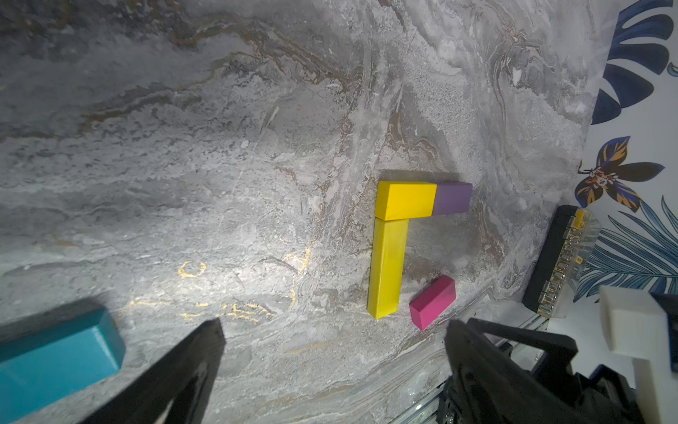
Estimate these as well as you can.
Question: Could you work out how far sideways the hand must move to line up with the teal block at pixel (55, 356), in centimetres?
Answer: Probably 12.8 centimetres left.

